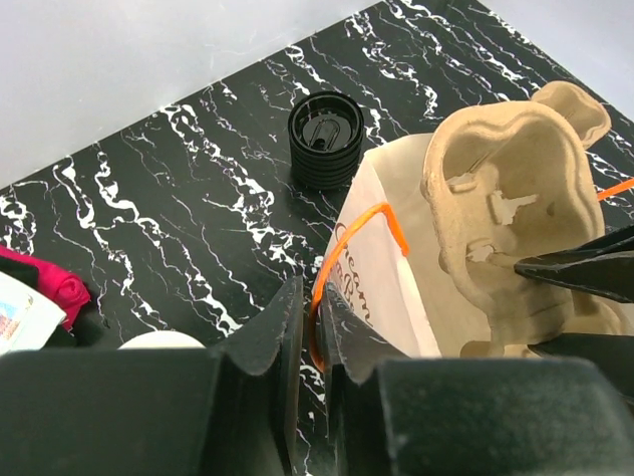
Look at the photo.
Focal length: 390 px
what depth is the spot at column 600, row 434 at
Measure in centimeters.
3.0 centimeters
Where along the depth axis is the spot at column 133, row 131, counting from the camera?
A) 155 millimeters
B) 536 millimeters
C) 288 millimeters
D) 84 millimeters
B) 536 millimeters
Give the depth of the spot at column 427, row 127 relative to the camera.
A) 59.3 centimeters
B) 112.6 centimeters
A) 59.3 centimeters
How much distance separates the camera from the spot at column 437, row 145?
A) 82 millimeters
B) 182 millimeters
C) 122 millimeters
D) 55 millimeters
B) 182 millimeters
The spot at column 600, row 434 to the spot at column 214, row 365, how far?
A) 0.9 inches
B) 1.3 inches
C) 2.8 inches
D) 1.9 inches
B) 1.3 inches
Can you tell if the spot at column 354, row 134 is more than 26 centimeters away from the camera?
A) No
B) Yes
B) Yes
